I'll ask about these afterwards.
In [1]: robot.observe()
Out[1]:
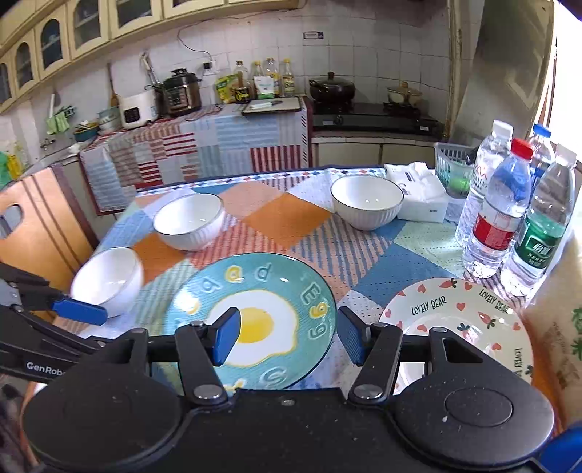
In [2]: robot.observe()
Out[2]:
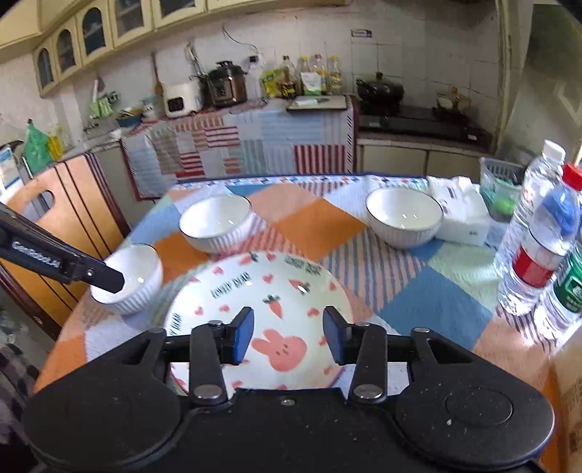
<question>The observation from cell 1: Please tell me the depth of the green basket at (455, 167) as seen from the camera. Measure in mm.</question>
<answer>368 millimetres.</answer>
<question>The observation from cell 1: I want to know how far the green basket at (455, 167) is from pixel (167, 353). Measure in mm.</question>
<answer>459 millimetres.</answer>
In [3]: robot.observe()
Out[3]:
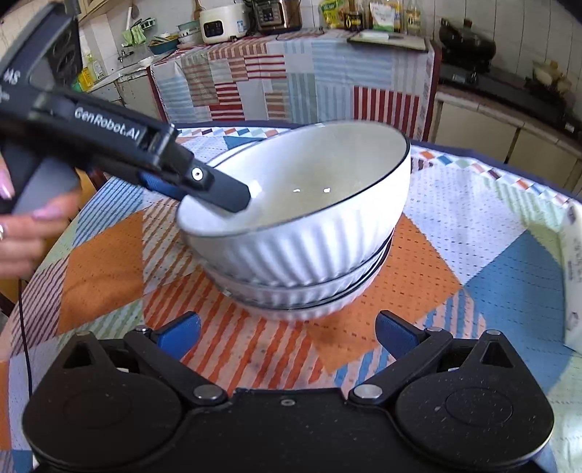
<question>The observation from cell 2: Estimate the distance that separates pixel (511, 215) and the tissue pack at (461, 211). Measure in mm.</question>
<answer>87 millimetres.</answer>
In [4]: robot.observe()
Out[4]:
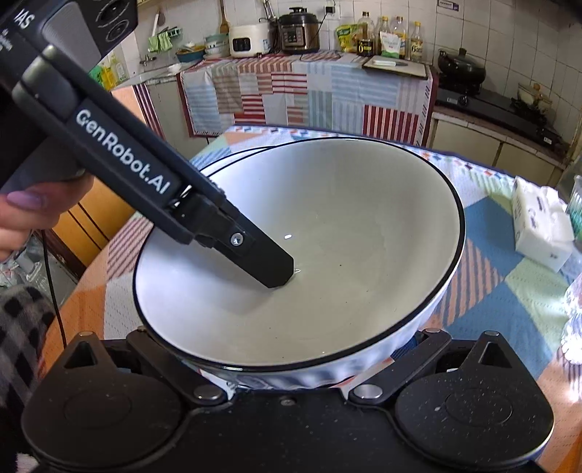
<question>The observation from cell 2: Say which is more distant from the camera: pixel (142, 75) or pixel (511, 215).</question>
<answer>Pixel (142, 75).</answer>
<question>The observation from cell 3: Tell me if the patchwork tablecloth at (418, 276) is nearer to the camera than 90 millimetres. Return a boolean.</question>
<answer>False</answer>
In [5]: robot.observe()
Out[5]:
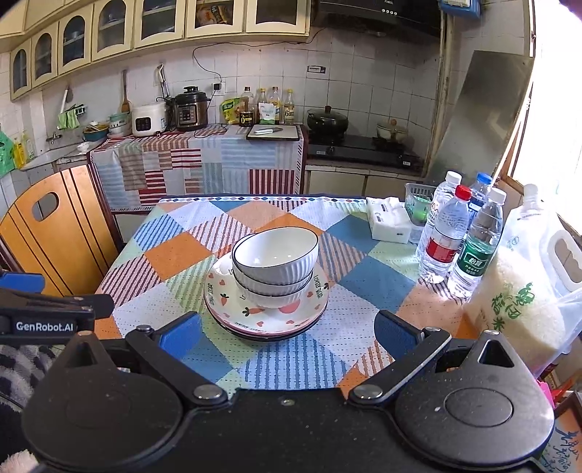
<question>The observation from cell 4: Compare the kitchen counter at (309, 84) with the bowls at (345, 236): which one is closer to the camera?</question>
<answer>The bowls.</answer>
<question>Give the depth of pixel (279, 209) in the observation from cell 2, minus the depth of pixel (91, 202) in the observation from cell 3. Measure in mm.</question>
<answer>168 millimetres.</answer>
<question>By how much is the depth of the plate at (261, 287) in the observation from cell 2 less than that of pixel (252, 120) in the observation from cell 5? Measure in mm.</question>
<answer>1213 millimetres.</answer>
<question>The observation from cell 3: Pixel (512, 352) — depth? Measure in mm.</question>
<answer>64 millimetres.</answer>
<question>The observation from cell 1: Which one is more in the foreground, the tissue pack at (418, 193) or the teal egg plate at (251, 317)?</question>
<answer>The teal egg plate.</answer>
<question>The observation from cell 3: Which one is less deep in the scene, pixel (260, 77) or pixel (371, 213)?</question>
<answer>Pixel (371, 213).</answer>
